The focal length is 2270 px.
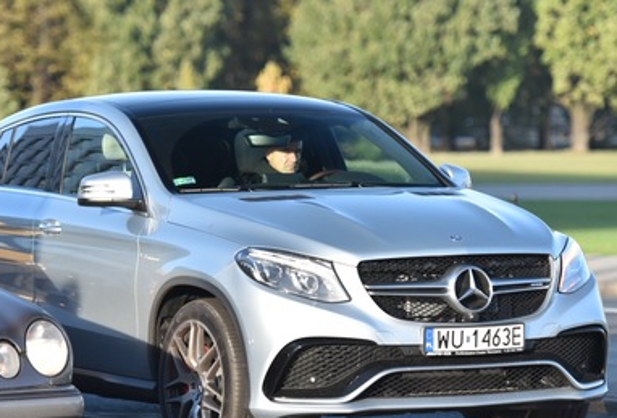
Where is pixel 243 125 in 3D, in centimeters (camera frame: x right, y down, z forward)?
(-33, -42, 1138)

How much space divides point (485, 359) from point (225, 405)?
3.84 feet

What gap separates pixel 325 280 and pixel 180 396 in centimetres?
109

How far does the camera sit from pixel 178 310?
34.7 ft

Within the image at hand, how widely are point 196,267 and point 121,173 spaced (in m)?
0.87

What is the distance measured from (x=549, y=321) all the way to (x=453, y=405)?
64cm

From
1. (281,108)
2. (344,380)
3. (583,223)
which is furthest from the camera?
(583,223)

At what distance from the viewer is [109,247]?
36.7ft

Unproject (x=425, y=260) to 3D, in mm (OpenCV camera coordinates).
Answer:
(514, 227, 9965)

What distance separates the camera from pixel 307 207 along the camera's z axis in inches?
410

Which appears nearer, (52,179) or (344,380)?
(344,380)

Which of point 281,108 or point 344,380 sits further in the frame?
point 281,108

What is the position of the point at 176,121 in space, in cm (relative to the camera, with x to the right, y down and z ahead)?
(-66, -44, 1144)

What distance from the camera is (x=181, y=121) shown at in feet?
37.5

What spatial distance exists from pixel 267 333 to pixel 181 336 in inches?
29.2

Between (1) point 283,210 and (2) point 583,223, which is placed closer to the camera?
(1) point 283,210

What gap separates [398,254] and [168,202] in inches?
56.5

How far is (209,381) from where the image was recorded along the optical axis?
33.7ft

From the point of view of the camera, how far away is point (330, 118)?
463 inches

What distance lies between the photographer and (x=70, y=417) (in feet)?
30.5

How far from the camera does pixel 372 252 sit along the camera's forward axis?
32.4 feet

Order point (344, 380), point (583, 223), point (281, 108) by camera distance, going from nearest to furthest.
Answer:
point (344, 380) < point (281, 108) < point (583, 223)

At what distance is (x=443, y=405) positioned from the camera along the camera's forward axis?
9885mm
